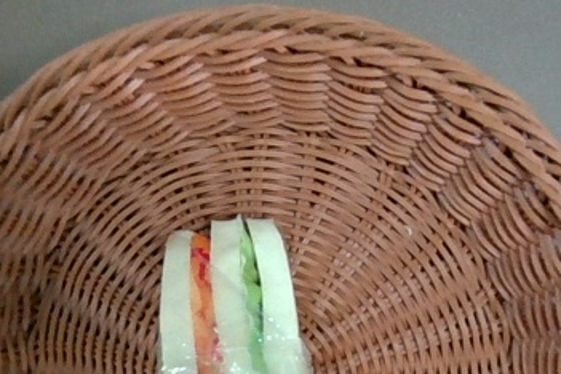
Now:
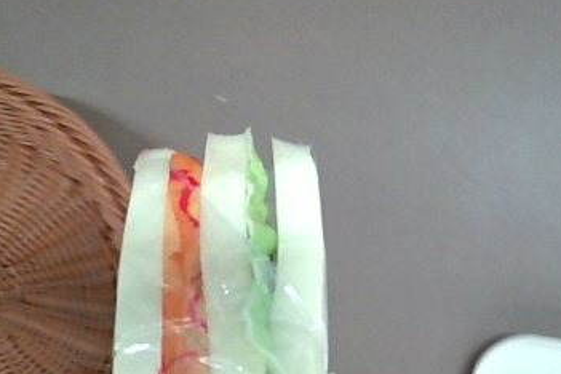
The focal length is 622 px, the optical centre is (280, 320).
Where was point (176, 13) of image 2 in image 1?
out of view
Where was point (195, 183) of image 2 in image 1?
moved
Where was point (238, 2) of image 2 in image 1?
out of view
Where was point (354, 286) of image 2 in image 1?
out of view
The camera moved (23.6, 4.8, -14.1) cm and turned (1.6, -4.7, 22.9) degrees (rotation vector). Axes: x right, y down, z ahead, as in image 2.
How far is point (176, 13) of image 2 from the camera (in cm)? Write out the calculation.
Same point in image 1: out of view, so can't triangulate
Estimated depth ≈ 38.9 cm
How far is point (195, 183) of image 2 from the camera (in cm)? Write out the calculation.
Same point in image 1: it moved, so can't triangulate
Estimated depth ≈ 14.1 cm
